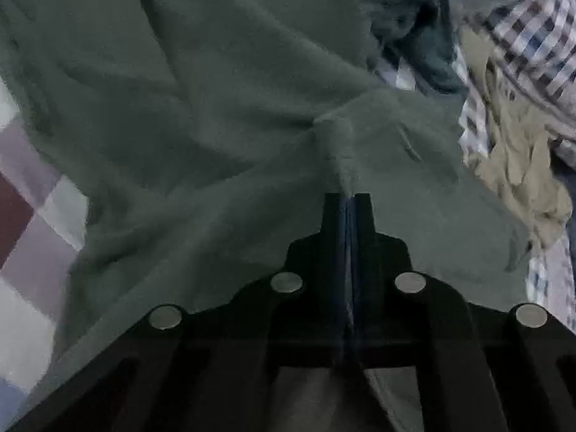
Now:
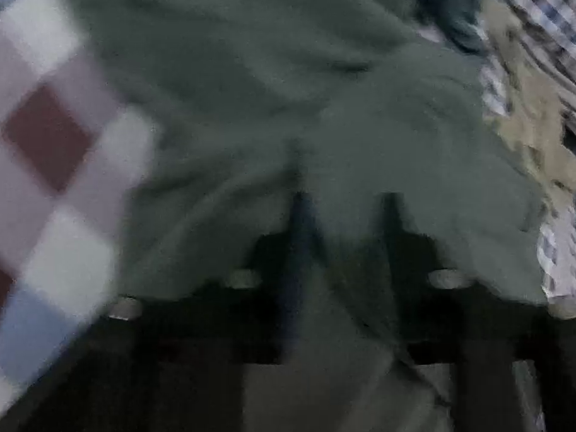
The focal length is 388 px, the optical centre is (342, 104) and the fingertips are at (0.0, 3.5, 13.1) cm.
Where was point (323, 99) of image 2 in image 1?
[277, 156]
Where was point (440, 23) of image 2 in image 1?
[413, 63]
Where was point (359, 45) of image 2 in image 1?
[315, 98]
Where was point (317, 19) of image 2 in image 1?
[266, 74]
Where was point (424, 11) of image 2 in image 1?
[396, 52]
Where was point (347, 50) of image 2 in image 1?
[302, 104]
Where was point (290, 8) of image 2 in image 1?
[237, 65]
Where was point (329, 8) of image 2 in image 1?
[278, 62]
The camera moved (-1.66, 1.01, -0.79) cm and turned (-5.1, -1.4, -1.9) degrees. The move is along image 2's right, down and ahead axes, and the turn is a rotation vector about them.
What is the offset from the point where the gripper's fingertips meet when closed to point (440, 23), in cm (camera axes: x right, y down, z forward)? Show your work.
In image 1: (413, 63)
Lens distortion: too large to triangulate
Depth by eye ≈ 35.0 cm
Right of the camera ≈ 9.1 cm
Down from the camera ≈ -7.6 cm
Offset = (right, down, depth) - fingertips = (9.1, -7.6, 35.0) - (0.0, 3.5, 13.1) = (9.1, -11.1, 21.9) cm
Would closing now pinch that exact spot? no
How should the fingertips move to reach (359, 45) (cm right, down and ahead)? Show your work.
In image 1: (315, 98)
Lens distortion: small
Without the rotation = (315, 98) rotated by (5.1, 1.4, 1.9) degrees = (325, 63)
Parallax in x = 325 - 359 = -34 px
Pixels from centre = 325 - 342 = -17 px
Depth = (focal length * move right - pixels from centre * move ahead) / parallax = (388 * (-1.66) - (-17) * (-0.79)) / (-34) = (-644.08 - 13.43) / (-34) = -657.51 / (-34) = 19.3 cm
Right of the camera = (x - centre x) * depth / focal length = (359 - 342) * 19.3 / 388 = 0.8 cm
Down from the camera = (y - centre y) * depth / focal length = (45 - 104) * 19.3 / 388 = -2.9 cm
Offset = (right, down, depth) - fingertips = (0.8, -2.9, 19.3) - (0.0, 3.5, 13.1) = (0.8, -6.4, 6.2) cm
Would closing now pinch that exact spot? no
